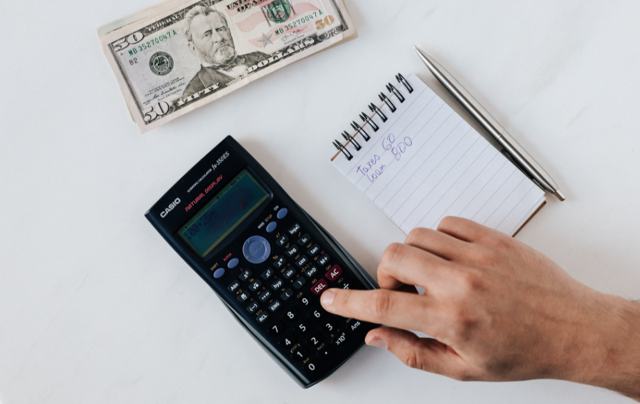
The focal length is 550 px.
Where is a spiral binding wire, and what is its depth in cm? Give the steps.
Position in the image: (370, 120)
Endpoints: (332, 160), (406, 79)
Apparent size = √((406 − 332)² + (160 − 79)²) = 110 px
True size ≈ 7.3 cm
Depth = focal length × true size ÷ apparent size = 550 × 7.3 ÷ 110 = 36.5 cm
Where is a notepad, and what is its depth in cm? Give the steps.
Position in the image: (434, 165)
Endpoints: (353, 125), (535, 212)
Apparent size = √((535 − 353)² + (212 − 125)²) = 202 px
True size ≈ 13.3 cm
Depth = focal length × true size ÷ apparent size = 550 × 13.3 ÷ 202 = 36.2 cm
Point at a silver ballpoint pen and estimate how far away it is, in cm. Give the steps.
Position in the image: (493, 127)
Endpoints: (413, 46), (563, 200)
Apparent size = √((563 − 413)² + (200 − 46)²) = 215 px
True size ≈ 14.1 cm
Depth = focal length × true size ÷ apparent size = 550 × 14.1 ÷ 215 = 36.1 cm
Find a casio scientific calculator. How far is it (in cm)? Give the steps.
Position in the image: (264, 261)
Endpoints: (191, 170), (345, 360)
Apparent size = √((345 − 191)² + (360 − 170)²) = 245 px
True size ≈ 15.7 cm
Depth = focal length × true size ÷ apparent size = 550 × 15.7 ÷ 245 = 35.2 cm
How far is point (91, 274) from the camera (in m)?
0.373
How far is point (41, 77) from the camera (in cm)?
37.7
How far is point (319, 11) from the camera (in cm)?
37.1
